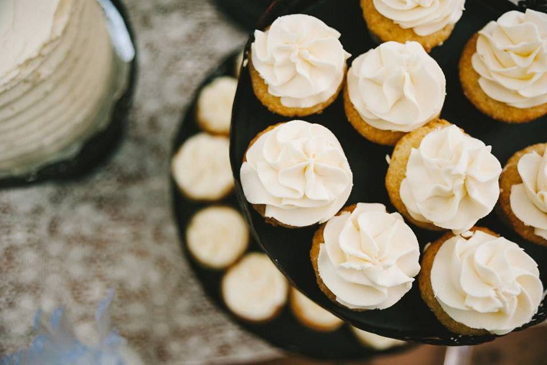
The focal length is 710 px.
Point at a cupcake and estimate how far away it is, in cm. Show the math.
Location: (480, 283)
Edge pixels: (422, 265), (541, 300)
Apparent span = sqrt((541 - 422)**2 + (300 - 265)**2) = 124 px
Physical span ~ 7.0 cm
Distance = focal length * physical span / apparent span = 710 * 7.0 / 124 = 40.1 cm
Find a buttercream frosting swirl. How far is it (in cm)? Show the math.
Location: (297, 174)
Edge pixels: (246, 158), (350, 189)
Apparent span = sqrt((350 - 246)**2 + (189 - 158)**2) = 109 px
Physical span ~ 6.2 cm
Distance = focal length * physical span / apparent span = 710 * 6.2 / 109 = 40.4 cm
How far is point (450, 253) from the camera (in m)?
0.406
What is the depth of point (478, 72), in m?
0.423
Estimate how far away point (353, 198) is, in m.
0.424
